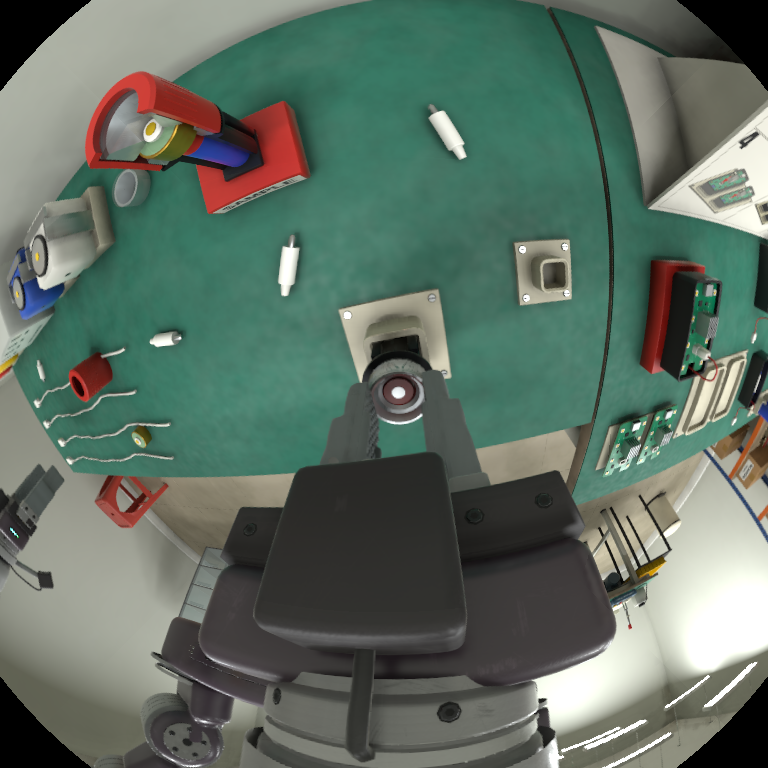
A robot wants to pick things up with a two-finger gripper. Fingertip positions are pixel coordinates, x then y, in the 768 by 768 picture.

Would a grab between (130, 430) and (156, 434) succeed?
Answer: Yes

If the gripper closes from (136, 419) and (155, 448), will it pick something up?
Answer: Yes

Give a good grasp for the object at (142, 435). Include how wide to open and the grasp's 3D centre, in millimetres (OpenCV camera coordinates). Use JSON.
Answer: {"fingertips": [[132, 418], [157, 448]], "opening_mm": 55, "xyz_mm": [-319, 66, 293]}

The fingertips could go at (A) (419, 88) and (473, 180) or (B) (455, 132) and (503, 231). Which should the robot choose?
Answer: A

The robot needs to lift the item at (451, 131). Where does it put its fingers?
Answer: [[423, 141], [466, 125]]

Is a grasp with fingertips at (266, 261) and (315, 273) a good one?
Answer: Yes

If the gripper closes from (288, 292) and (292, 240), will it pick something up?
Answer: No

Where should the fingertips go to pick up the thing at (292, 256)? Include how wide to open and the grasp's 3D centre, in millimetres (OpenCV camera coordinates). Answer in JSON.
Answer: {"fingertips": [[270, 262], [312, 267]], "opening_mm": 34, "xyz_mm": [-68, -88, 195]}

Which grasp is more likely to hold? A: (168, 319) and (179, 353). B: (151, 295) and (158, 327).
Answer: A

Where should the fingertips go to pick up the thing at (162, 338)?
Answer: [[164, 320], [172, 352]]

